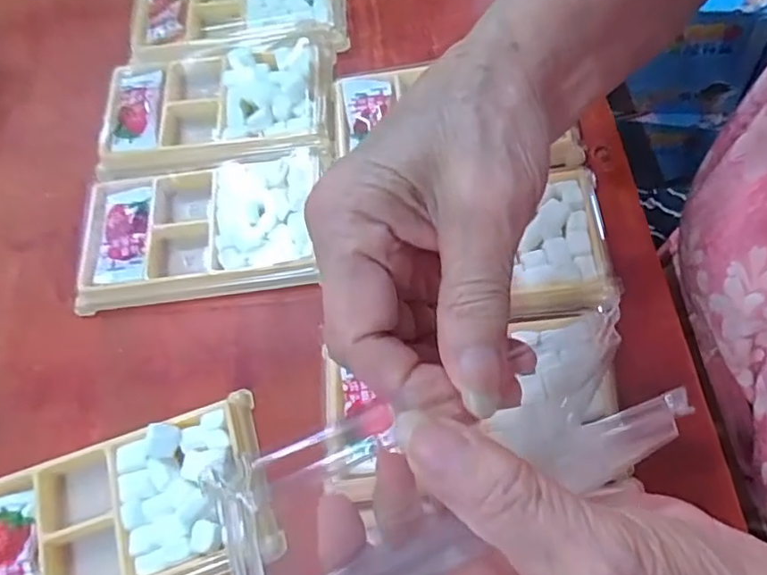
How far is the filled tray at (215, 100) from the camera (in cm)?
35.3
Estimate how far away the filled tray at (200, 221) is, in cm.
32.5
